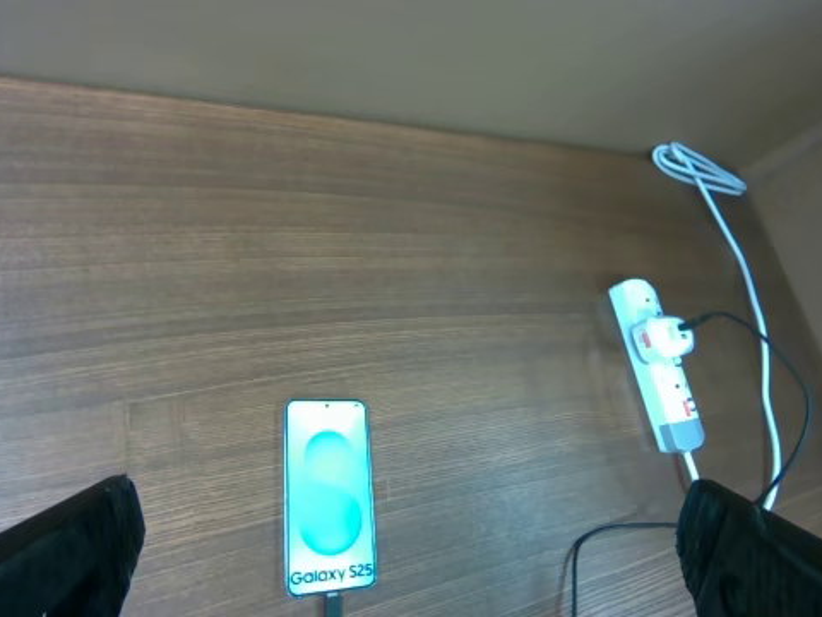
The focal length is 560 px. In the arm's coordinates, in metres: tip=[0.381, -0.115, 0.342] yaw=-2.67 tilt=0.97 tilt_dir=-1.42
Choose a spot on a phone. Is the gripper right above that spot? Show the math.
Phone: pixel (327, 453)
Where the gripper would land: (199, 554)
Error right in the image ~ 0.086 m
Error up in the image ~ 0.078 m
Image right, in the arm's axes = (cos(yaw), sin(yaw)) = (cos(-2.67), sin(-2.67)) = (-0.891, -0.454)
Image up, in the arm's axes = (-sin(yaw), cos(yaw)) = (0.454, -0.891)
Move = error right * image right + error up * image up = 0.086 * (-0.891, -0.454) + 0.078 * (0.454, -0.891) = (-0.041, -0.109) m
New position = tip + move = (0.381, -0.115) + (-0.041, -0.109) = (0.340, -0.224) m
Length of the move = sqrt((-0.041)**2 + (-0.109)**2) = 0.116 m
Lined up (within 0.02 m)? 0.116 >= 0.02, so no
